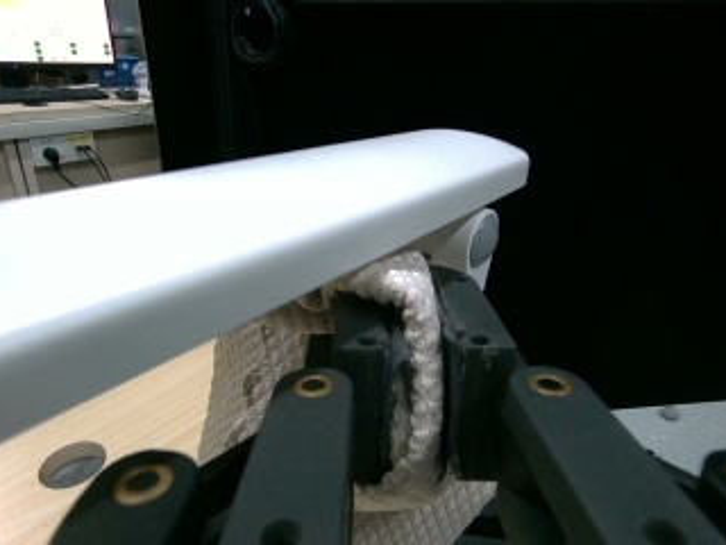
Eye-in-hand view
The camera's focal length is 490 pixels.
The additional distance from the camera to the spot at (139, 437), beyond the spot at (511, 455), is 363mm.
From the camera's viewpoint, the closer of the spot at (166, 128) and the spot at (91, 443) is the spot at (91, 443).
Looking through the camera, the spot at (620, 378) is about 1015mm away.
